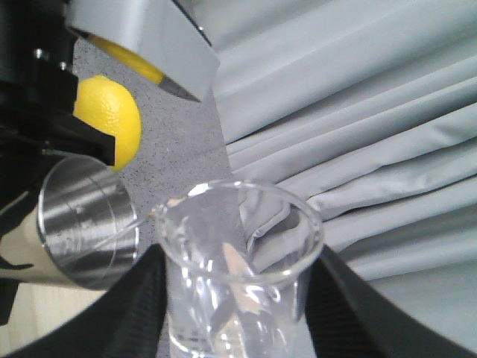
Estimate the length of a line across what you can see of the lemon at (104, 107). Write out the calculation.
Real size ≈ 7.4 cm
Edge pixels: (85, 79), (136, 152)
Size in the image = sqrt((136 - 85)^2 + (152 - 79)^2) = 89 px
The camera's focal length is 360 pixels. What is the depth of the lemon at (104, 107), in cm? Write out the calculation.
Distance = focal length * real size / size in the image = 360 * 7.4 / 89 = 29.9 cm
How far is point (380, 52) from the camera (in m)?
0.595
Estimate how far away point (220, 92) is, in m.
0.724
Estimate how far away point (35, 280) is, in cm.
11.9
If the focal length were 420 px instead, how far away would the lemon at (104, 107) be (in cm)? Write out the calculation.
Distance = focal length * real size / size in the image = 420 * 7.4 / 89 = 34.9 cm
